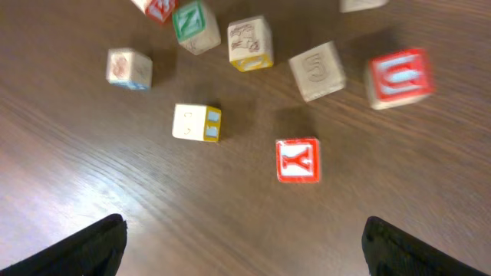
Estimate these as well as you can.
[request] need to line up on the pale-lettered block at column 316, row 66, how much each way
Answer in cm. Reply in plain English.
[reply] Needs 5.3 centimeters to the right and 4.3 centimeters up to point at the pale-lettered block at column 316, row 66.
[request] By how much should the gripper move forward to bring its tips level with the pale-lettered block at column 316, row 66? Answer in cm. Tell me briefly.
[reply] 11.5 centimeters more.
